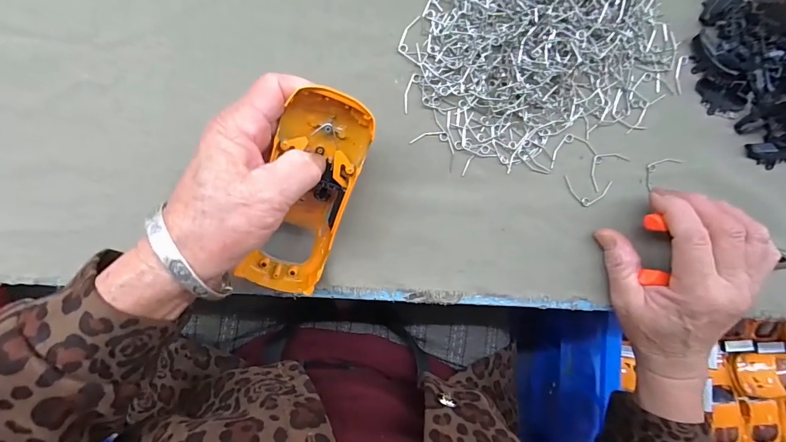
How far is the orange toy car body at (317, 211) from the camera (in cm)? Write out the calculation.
Edge pixels: (341, 91), (269, 289)
Actual size ≈ 13.5 cm
Size in pixels = sqrt((341 - 269)^2 + (289 - 91)^2) = 211 px
Focal length ≈ 380 px
Depth = focal length * actual size / size in pixels = 380 * 13.5 / 211 = 24.3 cm
